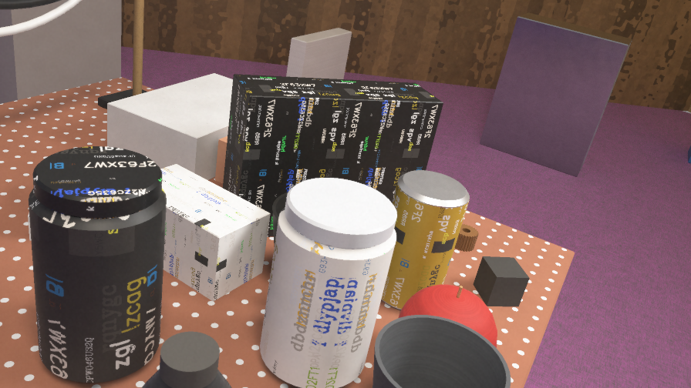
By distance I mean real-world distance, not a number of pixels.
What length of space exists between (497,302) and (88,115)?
603mm

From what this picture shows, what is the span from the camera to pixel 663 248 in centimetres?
237.8

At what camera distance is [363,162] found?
2.119 feet

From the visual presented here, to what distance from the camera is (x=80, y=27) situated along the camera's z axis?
2491 millimetres

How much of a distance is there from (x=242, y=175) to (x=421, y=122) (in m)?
0.199

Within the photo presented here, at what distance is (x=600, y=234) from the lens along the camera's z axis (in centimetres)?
238.8

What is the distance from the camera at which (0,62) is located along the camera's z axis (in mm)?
2329

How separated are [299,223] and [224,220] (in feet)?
0.468

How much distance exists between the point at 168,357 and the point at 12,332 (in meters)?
0.226

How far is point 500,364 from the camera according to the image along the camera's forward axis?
0.403 meters

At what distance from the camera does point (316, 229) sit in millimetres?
401

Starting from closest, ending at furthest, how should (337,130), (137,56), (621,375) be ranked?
(337,130) → (137,56) → (621,375)

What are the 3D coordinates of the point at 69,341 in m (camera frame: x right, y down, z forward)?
(-0.186, 0.100, 0.408)

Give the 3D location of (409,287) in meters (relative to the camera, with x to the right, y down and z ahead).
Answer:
(0.059, 0.086, 0.555)

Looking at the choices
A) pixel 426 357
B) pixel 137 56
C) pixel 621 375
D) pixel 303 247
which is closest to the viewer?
pixel 303 247

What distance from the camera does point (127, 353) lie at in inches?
16.84

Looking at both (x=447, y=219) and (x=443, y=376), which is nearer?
(x=443, y=376)

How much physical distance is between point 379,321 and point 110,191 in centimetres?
27.7

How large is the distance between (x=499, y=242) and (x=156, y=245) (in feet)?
1.456

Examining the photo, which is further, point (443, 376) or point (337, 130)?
point (337, 130)

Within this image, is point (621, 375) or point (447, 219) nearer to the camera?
point (447, 219)

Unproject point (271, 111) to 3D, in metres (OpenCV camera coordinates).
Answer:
(-0.071, -0.079, 0.574)

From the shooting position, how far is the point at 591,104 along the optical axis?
2.749 meters
